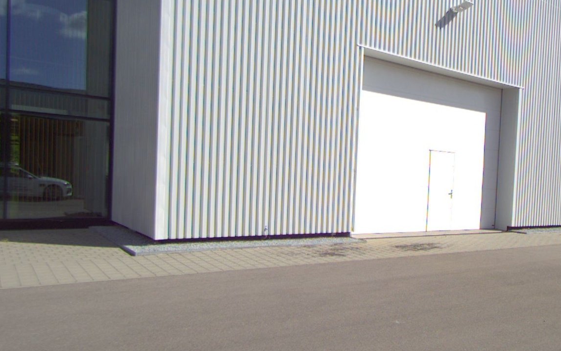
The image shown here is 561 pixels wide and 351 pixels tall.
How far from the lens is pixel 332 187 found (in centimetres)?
1108

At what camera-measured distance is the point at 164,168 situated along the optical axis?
9.15m

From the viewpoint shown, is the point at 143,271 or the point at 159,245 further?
the point at 159,245

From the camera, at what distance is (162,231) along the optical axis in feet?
30.1

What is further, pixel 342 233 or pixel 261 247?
pixel 342 233

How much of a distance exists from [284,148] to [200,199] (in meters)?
2.10

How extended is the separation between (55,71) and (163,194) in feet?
15.4

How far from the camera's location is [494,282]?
23.3 feet

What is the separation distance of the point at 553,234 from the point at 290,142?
8606 mm

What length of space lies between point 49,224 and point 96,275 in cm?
583

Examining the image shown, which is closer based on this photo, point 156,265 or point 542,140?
point 156,265

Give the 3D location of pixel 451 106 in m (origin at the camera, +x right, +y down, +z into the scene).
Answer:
(5.08, -1.99, 13.98)

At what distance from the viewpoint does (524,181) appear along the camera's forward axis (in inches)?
587

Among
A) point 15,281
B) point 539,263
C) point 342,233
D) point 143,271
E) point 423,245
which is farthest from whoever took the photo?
point 342,233

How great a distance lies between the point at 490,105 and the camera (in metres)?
14.9

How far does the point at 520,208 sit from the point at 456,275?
8.84m

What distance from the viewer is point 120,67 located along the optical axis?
37.9 feet

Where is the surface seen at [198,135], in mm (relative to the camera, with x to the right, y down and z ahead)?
(-1528, -737, 9496)

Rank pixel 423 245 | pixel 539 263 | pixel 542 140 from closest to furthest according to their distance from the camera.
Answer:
pixel 539 263, pixel 423 245, pixel 542 140

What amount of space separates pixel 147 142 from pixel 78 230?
9.73 feet

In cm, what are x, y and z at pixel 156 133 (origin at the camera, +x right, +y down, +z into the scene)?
(-221, -73, 908)

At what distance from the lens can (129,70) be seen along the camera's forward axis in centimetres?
1077

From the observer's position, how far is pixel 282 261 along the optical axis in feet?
26.6
